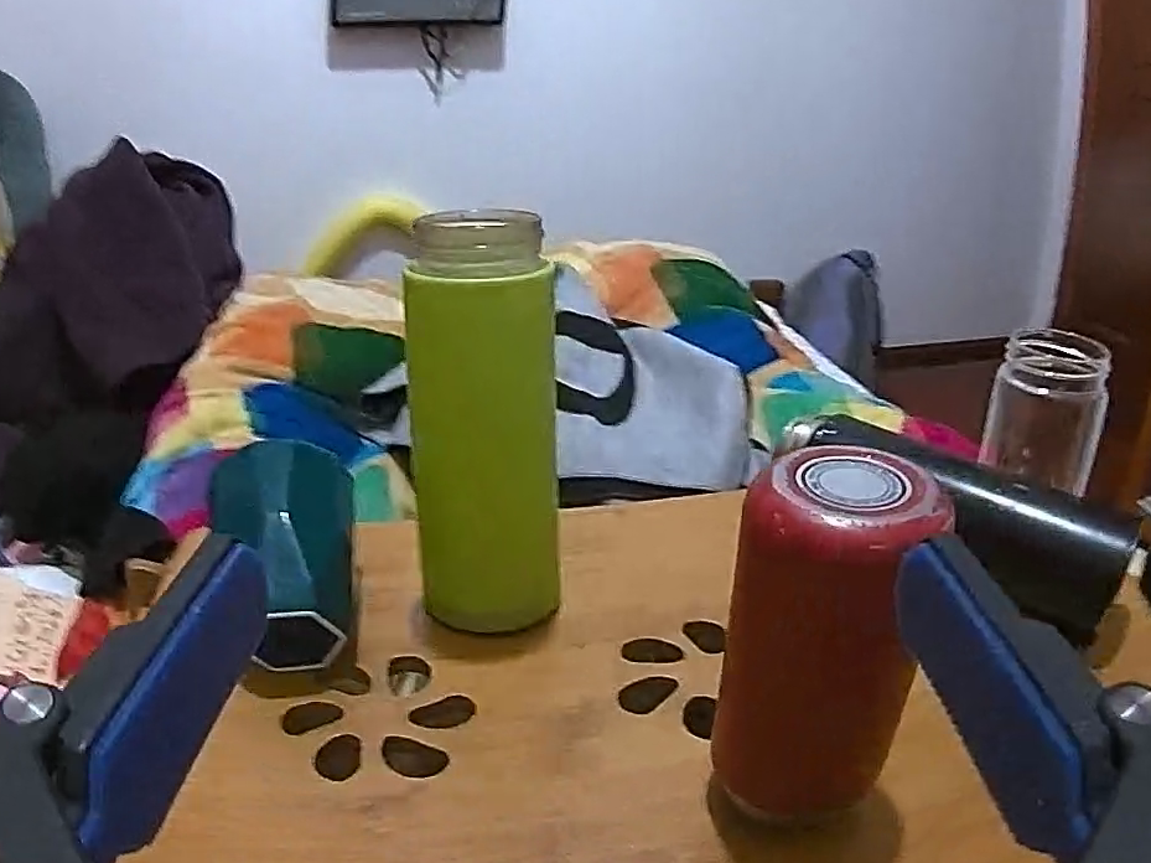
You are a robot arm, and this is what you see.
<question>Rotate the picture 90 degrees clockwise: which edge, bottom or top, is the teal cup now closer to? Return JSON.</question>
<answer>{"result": "top"}</answer>
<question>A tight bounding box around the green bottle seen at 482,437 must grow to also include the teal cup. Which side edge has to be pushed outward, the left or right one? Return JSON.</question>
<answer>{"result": "left"}</answer>
